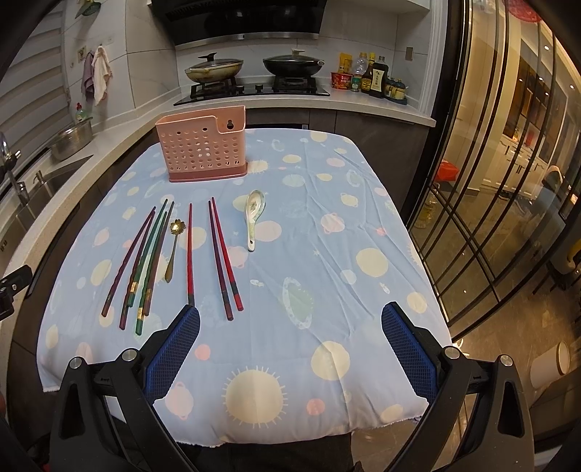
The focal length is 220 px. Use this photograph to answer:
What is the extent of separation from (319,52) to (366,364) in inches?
61.54

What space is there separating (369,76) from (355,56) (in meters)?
0.23

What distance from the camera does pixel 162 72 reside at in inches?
33.25

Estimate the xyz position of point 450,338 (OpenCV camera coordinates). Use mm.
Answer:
(223, 133, 238)

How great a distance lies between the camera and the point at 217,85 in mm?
938

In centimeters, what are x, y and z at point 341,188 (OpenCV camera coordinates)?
(10.1, -11.3, 44.4)

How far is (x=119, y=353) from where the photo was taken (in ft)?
0.66

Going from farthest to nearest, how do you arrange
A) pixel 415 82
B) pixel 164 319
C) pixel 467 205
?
1. pixel 415 82
2. pixel 467 205
3. pixel 164 319

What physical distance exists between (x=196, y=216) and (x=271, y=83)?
3.822 ft

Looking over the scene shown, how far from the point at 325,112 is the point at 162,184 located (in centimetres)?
74.1

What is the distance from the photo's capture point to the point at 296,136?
0.59m

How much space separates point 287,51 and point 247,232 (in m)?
1.36

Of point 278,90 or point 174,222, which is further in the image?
point 278,90

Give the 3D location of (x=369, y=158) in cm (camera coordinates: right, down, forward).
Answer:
(39.1, -43.1, 103.4)

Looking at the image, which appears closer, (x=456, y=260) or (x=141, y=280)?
(x=141, y=280)

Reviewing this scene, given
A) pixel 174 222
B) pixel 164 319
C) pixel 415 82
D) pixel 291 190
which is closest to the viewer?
pixel 164 319

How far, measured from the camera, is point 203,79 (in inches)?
33.30

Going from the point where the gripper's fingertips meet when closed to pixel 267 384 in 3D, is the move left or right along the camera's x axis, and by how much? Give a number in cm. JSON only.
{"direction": "left", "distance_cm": 2.7}

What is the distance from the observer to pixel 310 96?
0.85 meters

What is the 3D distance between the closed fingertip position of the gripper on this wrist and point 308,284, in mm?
164

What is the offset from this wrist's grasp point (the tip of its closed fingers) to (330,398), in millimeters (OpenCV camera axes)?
(39, 125, 64)

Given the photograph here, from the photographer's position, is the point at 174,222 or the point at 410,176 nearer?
the point at 174,222

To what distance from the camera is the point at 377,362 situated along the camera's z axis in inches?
8.68

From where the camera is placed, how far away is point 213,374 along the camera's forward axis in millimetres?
204

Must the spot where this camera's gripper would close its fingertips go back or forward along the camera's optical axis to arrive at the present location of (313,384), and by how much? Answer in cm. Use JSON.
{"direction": "forward", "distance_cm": 7.5}

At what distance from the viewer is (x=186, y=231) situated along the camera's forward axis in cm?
34.7

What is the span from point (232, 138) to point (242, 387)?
1.362 feet
